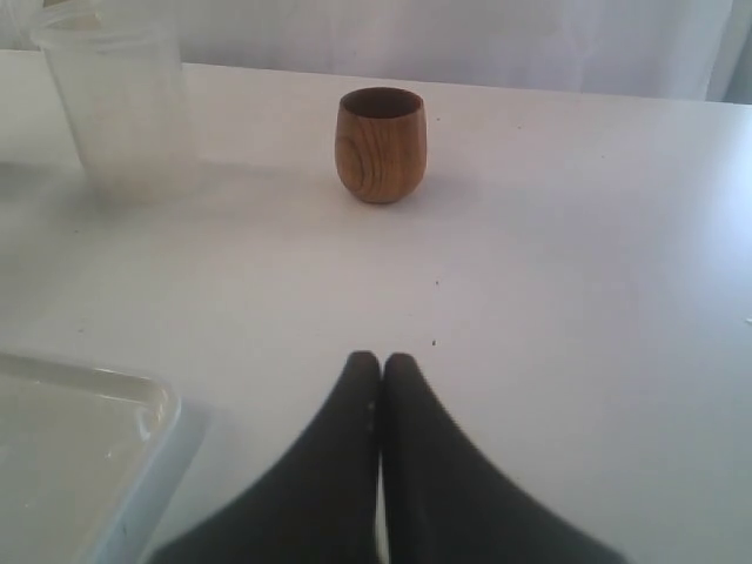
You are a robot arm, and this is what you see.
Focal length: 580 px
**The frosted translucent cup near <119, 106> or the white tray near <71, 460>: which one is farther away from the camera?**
frosted translucent cup

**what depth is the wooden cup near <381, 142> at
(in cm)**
47.0

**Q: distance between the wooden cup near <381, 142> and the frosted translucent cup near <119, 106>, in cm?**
21.1

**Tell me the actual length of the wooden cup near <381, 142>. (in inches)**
4.2

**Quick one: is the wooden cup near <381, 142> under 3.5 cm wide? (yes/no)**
No

